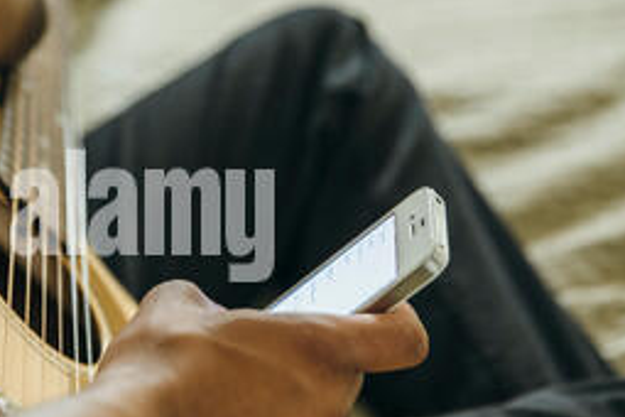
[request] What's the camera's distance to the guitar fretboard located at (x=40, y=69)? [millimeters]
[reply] 931mm
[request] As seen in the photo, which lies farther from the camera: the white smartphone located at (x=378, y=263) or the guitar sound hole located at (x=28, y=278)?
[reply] The guitar sound hole
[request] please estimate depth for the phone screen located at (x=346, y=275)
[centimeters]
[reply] 59.7cm
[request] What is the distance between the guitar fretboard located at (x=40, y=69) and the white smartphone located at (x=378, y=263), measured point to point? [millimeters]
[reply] 410mm
